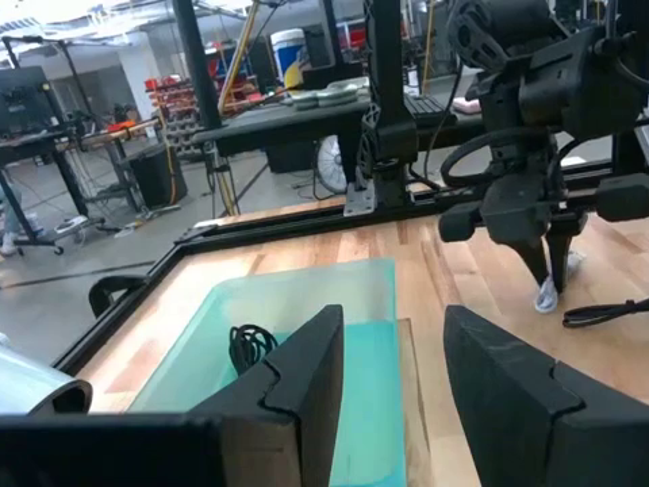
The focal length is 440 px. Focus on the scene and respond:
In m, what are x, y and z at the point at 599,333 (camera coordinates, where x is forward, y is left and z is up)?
(0.357, -0.236, -0.077)

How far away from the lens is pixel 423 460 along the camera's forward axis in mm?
288

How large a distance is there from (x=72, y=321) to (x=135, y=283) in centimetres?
219.4

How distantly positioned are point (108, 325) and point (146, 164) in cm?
349.8

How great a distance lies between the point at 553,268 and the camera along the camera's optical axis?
0.400 m

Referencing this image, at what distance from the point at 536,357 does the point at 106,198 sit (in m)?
4.250

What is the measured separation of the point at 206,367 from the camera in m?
0.435

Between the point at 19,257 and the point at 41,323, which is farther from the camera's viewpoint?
the point at 19,257

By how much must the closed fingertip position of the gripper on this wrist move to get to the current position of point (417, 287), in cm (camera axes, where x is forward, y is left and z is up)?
(38.7, -8.9, -3.0)

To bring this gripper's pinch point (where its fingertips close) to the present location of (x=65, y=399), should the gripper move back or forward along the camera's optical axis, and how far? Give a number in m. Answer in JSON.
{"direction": "forward", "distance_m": 0.182}

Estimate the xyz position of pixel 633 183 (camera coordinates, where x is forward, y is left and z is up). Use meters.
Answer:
(0.342, -0.255, 0.050)

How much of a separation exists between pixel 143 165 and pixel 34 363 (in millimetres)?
3767

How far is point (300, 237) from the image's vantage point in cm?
72.2

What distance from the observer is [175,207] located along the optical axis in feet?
13.409

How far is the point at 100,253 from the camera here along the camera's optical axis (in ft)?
11.343

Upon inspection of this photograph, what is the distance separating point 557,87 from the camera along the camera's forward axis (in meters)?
0.308

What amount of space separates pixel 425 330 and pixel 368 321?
0.062m

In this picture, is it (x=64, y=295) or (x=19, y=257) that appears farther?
(x=19, y=257)

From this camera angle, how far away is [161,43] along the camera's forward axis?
425.1cm

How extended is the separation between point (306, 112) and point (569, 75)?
24.17 inches

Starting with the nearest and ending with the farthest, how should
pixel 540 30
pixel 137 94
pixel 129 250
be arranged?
pixel 540 30 < pixel 129 250 < pixel 137 94

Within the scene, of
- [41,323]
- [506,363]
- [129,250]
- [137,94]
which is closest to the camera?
[506,363]

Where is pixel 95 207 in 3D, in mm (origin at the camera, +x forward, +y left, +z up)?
(3959, 1995, 312)

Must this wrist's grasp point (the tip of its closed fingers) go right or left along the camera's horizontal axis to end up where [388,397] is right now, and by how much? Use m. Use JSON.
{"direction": "right", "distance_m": 0.034}

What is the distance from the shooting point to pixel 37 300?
2.868 meters

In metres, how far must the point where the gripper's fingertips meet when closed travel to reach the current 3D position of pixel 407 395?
0.263

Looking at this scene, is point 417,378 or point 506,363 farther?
point 417,378
